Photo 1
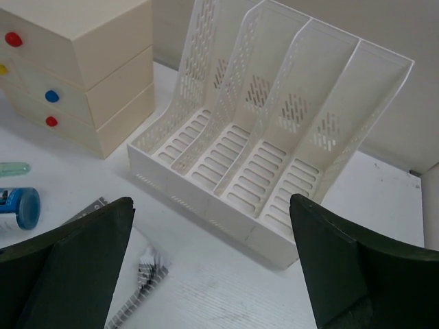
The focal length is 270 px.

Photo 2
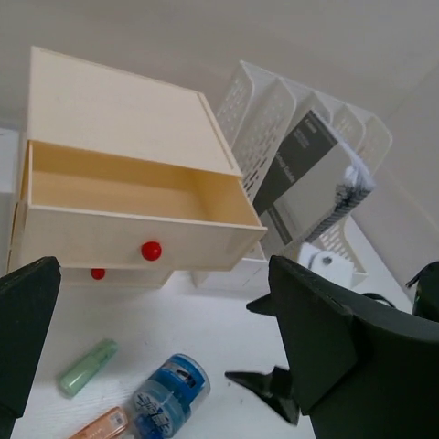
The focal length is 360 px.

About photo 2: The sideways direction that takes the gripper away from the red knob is right.
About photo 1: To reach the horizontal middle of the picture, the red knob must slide right.
